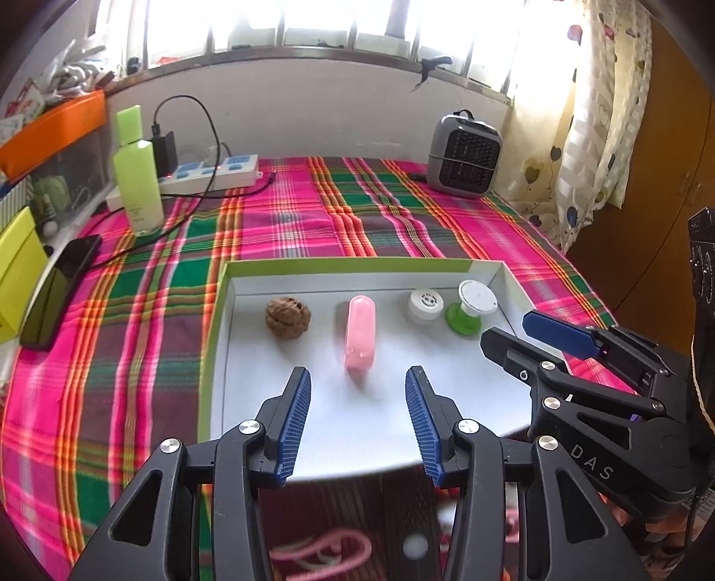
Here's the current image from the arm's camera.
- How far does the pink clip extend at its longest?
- 5.0 cm.
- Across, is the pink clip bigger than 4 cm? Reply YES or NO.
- NO.
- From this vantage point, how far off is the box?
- 22.7 cm.
